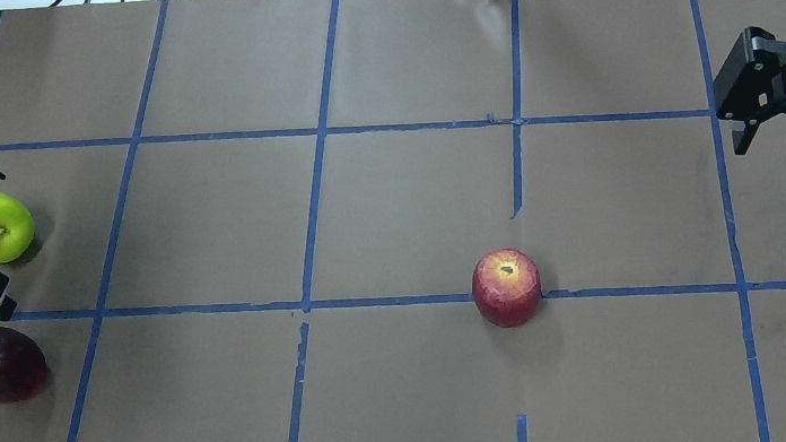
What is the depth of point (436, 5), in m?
1.07
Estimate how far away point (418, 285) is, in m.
0.90
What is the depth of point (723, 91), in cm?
50.5
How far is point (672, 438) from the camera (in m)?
0.81
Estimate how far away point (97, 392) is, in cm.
86.5
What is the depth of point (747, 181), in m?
0.93
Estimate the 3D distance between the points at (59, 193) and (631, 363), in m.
0.73
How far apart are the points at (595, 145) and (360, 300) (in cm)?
33.8
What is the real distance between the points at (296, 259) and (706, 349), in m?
0.47
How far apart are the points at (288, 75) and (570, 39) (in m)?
0.37
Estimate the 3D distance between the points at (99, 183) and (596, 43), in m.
0.66
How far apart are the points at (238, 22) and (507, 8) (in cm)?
37.0
